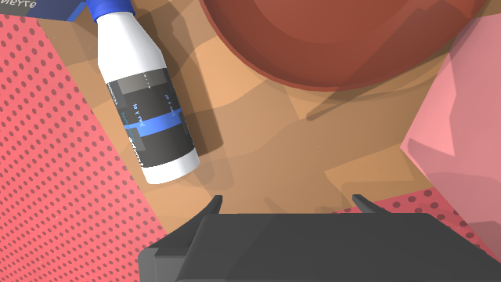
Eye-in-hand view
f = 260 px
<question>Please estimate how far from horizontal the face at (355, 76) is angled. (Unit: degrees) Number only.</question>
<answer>44</answer>
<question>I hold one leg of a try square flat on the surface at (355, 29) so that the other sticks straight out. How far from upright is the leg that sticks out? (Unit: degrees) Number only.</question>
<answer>0</answer>
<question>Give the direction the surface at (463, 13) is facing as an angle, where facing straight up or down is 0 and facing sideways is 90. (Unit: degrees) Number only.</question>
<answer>54</answer>
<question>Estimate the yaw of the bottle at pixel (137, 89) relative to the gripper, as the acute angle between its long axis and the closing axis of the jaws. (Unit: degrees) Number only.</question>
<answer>76</answer>
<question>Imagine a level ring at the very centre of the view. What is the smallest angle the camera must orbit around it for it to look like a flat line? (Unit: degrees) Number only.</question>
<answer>67</answer>
